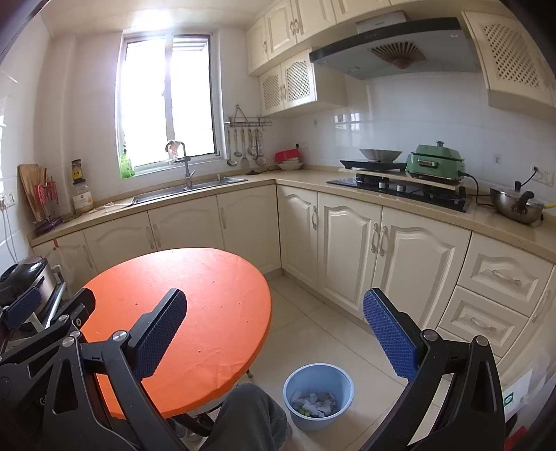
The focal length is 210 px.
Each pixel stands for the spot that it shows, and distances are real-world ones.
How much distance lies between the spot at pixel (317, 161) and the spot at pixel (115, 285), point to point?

1.718 m

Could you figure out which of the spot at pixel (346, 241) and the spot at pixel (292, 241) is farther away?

The spot at pixel (292, 241)

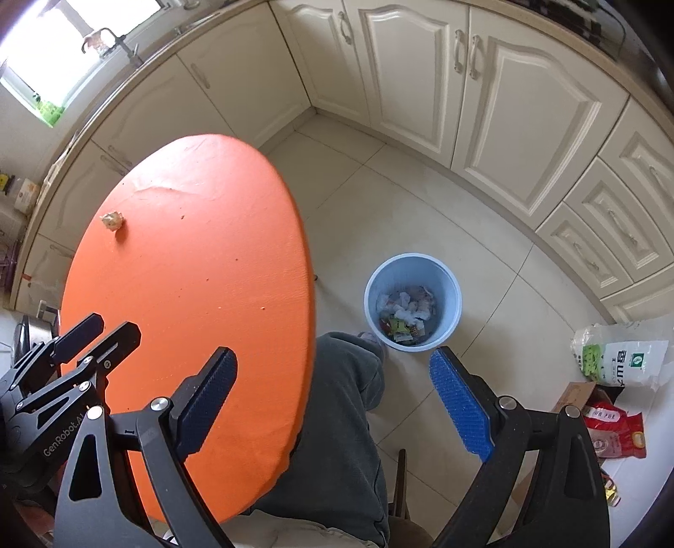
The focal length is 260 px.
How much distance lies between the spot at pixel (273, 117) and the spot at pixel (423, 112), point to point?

0.709 m

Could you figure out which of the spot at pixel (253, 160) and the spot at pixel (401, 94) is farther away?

The spot at pixel (401, 94)

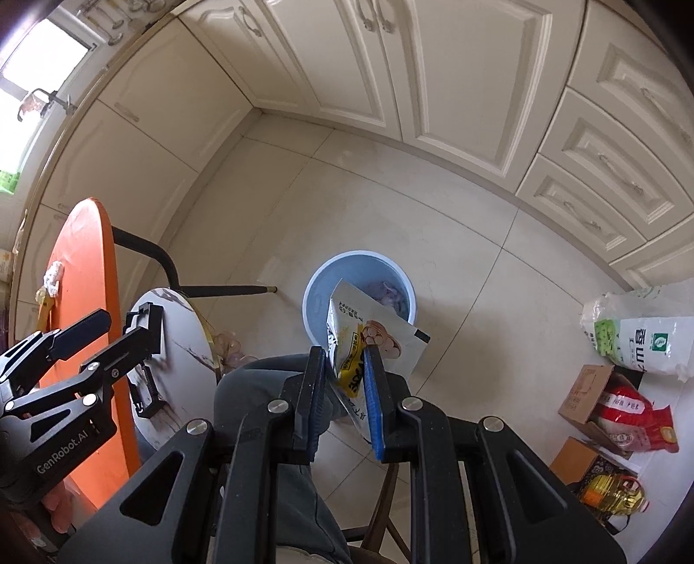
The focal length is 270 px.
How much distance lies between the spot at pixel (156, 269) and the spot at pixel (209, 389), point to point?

1.024 m

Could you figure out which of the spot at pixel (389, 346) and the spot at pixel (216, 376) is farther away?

The spot at pixel (216, 376)

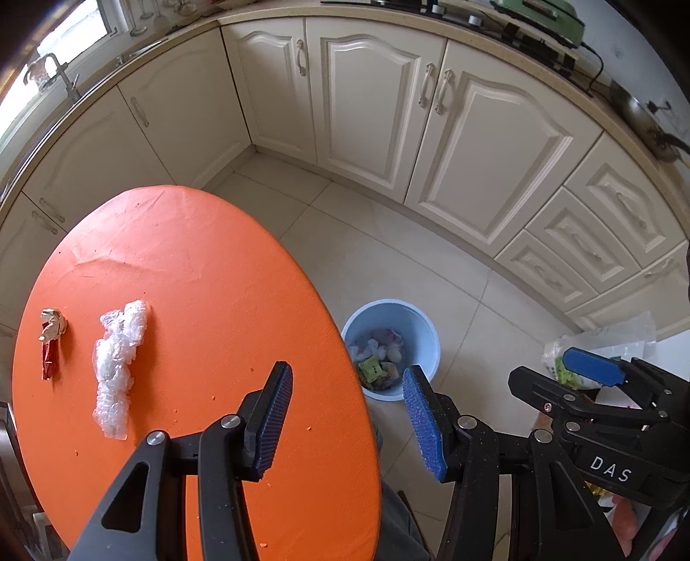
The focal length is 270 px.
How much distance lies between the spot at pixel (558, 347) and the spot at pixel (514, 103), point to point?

0.866 m

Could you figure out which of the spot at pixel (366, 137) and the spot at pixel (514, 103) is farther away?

The spot at pixel (366, 137)

